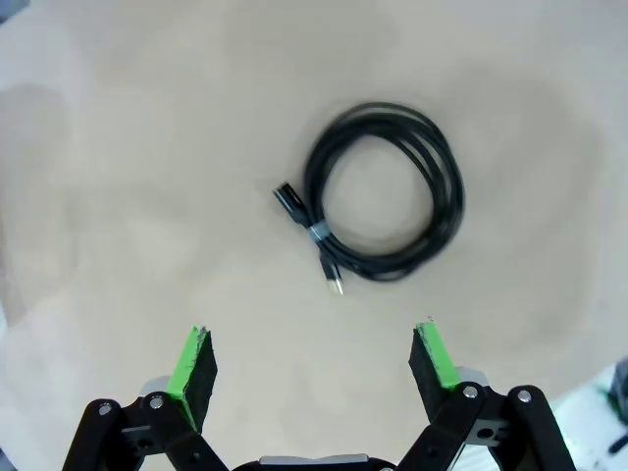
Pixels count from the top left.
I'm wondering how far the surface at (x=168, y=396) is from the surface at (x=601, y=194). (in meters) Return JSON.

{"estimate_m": 0.439}

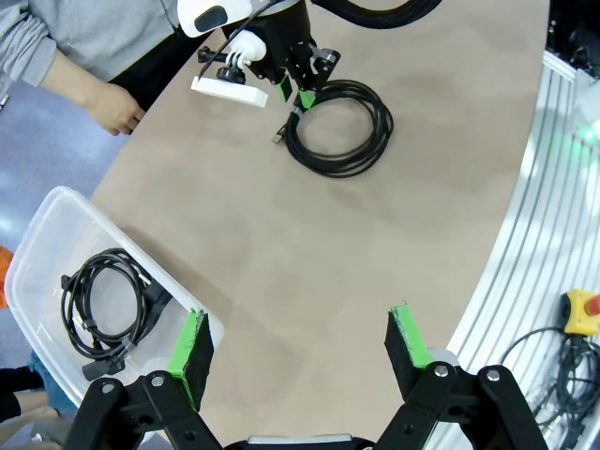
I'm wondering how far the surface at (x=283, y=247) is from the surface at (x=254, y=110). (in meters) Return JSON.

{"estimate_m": 0.229}

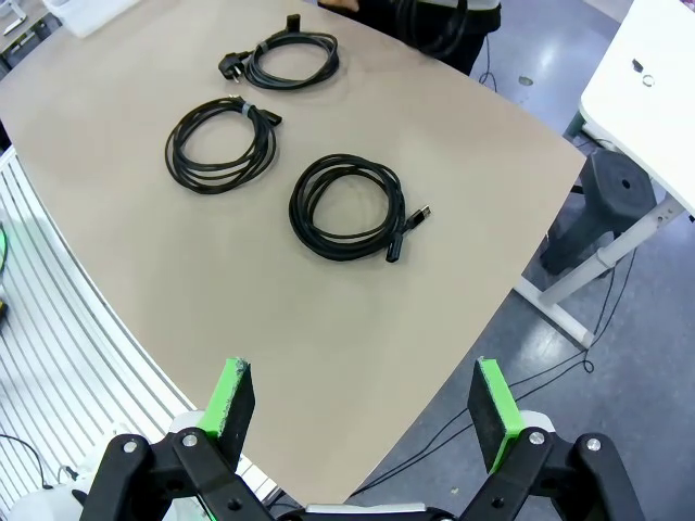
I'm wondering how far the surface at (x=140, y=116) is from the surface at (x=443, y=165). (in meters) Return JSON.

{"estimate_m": 0.472}

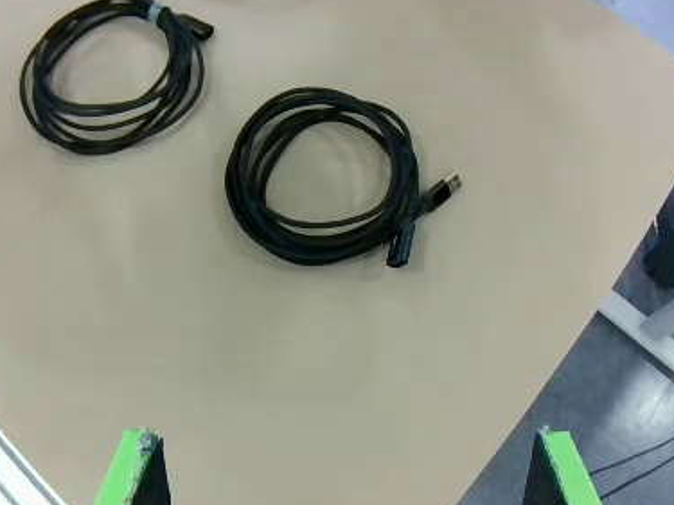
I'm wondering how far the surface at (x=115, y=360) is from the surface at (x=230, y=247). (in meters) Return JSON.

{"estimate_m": 0.111}

